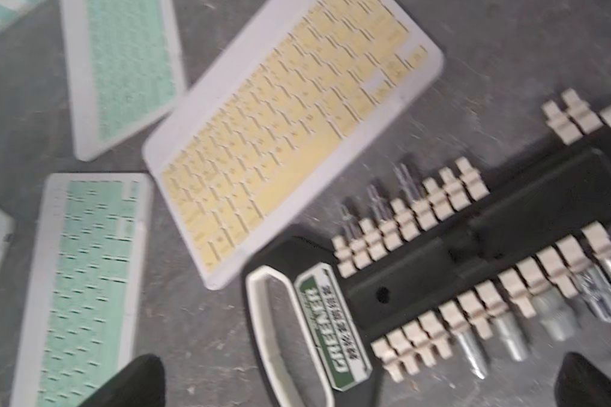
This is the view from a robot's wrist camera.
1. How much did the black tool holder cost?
The photo can't show its price.
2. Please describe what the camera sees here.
Several white-framed keyboards with yellow or mint green keys lie on a grey, speckled surface. Next to them is a black holder with a handle and rows of pale clips, some of which hold shiny metal sockets and bits. Two dark shapes, probably gripper fingers, show at the bottom edge.
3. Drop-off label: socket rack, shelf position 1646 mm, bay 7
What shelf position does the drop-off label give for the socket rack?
The label gives a shelf position of 1646 mm.
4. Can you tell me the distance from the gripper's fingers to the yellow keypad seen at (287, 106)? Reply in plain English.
Right now, the yellow keypad seen at (287, 106) is 24.9 cm from the gripper tips.
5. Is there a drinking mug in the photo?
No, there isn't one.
